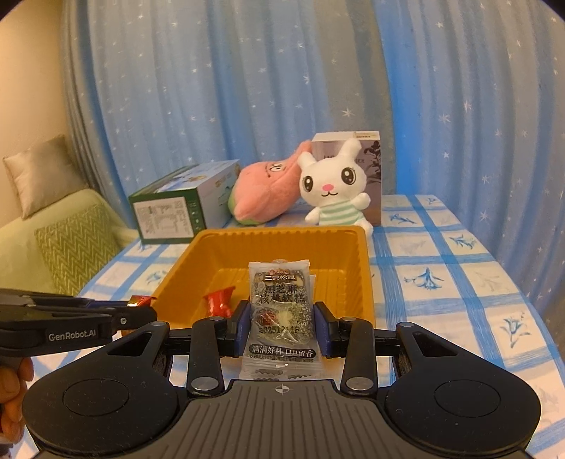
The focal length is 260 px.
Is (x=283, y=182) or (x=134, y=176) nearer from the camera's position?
(x=283, y=182)

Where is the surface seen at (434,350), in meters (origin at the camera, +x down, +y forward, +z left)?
(0.034, 0.070, -0.049)

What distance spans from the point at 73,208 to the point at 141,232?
0.840 metres

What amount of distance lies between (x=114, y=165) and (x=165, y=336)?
57.25 inches

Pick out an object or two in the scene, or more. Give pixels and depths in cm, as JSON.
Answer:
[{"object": "blue-checked cloth", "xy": [441, 275], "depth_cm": 36.1}, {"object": "grey box", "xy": [367, 159], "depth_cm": 46.6}]

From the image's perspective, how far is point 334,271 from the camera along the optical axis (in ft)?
1.339

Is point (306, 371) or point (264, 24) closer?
point (306, 371)

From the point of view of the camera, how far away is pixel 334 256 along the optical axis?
40.1 cm

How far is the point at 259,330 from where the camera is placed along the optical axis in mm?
131

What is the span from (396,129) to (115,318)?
72.7cm

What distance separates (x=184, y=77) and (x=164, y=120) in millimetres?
234

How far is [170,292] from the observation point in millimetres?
339

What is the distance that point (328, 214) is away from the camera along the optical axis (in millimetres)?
453

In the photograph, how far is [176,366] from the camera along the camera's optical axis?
0.944 feet

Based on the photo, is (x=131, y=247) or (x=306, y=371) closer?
(x=306, y=371)

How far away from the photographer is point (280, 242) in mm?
412

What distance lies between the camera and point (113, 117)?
1000 millimetres

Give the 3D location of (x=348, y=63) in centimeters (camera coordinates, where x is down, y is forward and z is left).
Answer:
(-44.2, 52.0, -16.1)
